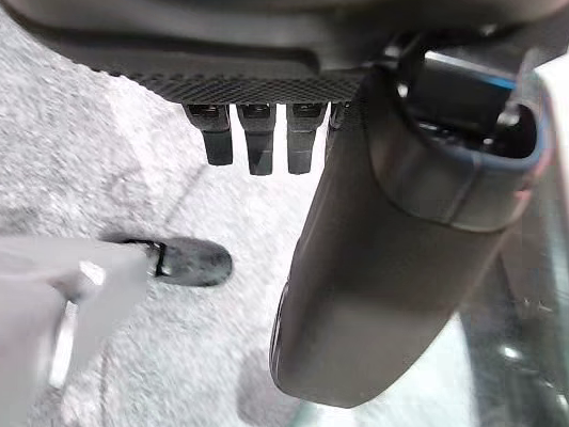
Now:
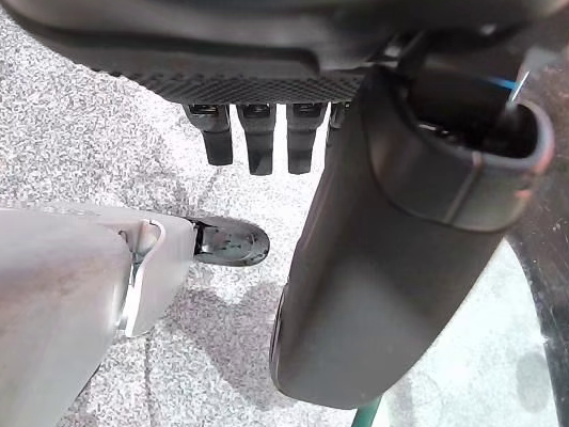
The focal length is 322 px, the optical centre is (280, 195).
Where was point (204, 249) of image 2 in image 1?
[164, 270]
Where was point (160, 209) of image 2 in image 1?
[124, 229]
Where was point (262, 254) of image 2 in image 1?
[224, 276]
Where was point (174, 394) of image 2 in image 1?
[129, 414]
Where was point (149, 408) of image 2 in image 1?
out of view
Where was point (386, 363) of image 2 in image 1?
on the gripper
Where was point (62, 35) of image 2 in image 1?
on the gripper
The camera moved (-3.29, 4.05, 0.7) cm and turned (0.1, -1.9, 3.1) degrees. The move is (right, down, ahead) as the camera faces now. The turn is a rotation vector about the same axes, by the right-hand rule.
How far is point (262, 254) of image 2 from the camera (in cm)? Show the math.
Match in image 1: (224, 276)
Lens distortion: small
Without the rotation = (224, 276) rotated by (-0.1, 1.9, -3.1) degrees = (239, 279)
Disparity in y = 279 − 254 = 25 px
Pixels from centre = 279 − 195 = 84 px
Depth = (focal length × move down − pixels from centre × move ahead) ÷ disparity = (322 × 4.05 − 84 × 0.7) ÷ 25 = (1304.1 − 58.8) ÷ 25 = 1245.3 ÷ 25 = 49.8 cm
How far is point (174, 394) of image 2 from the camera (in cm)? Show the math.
Match in image 1: (129, 414)
Lens distortion: small
Without the rotation = (129, 414) rotated by (-0.1, 1.9, -3.1) degrees = (153, 419)
Disparity in y = 419 − 394 = 25 px
Pixels from centre = 419 − 195 = 224 px
Depth = (focal length × move down − pixels from centre × move ahead) ÷ disparity = (322 × 4.05 − 224 × 0.7) ÷ 25 = (1304.1 − 156.8) ÷ 25 = 1147.3 ÷ 25 = 45.9 cm
